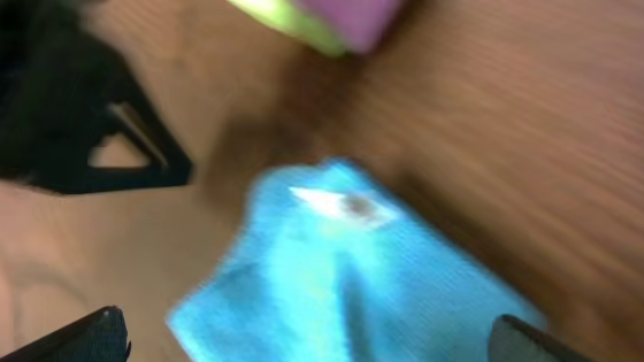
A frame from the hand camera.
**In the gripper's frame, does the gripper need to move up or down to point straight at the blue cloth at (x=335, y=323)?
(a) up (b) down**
b

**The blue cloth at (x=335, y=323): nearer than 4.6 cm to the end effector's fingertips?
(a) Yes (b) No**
b

